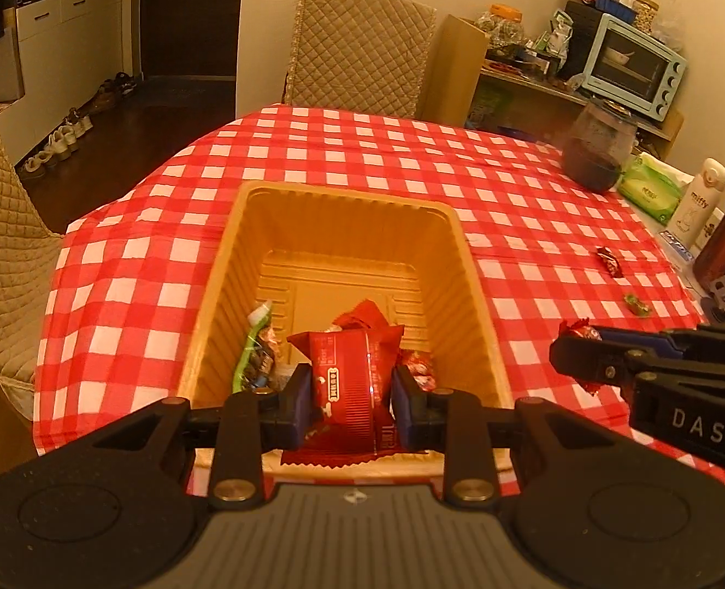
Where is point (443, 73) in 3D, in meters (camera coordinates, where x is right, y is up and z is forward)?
(0.290, 0.768, 1.256)

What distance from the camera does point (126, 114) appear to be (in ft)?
6.981

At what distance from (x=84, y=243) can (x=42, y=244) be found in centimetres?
60.7

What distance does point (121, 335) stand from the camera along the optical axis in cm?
30.7

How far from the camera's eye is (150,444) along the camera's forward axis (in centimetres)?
7.2

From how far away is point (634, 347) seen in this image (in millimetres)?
144

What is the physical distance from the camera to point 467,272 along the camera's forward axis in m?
0.340

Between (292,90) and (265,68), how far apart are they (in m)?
0.285

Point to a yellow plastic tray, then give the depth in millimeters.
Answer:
(343,196), 383 millimeters

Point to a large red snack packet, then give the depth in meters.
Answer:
(349, 371), 0.142 meters

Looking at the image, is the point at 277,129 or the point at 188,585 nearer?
the point at 188,585

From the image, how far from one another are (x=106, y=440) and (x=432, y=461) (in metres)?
0.184

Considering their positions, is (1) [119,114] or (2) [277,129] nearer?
(2) [277,129]

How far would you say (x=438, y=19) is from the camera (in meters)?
1.195

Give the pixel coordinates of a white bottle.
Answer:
(701, 202)

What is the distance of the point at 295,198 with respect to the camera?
1.246 ft

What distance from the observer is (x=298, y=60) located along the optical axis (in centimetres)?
108.0

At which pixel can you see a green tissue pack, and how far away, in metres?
(649, 186), 0.659 metres

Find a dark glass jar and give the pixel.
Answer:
(597,147)

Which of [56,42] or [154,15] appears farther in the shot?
[154,15]

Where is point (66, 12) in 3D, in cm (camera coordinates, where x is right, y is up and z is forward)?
(-169.6, 158.8, 142.9)

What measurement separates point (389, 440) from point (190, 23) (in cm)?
325.2
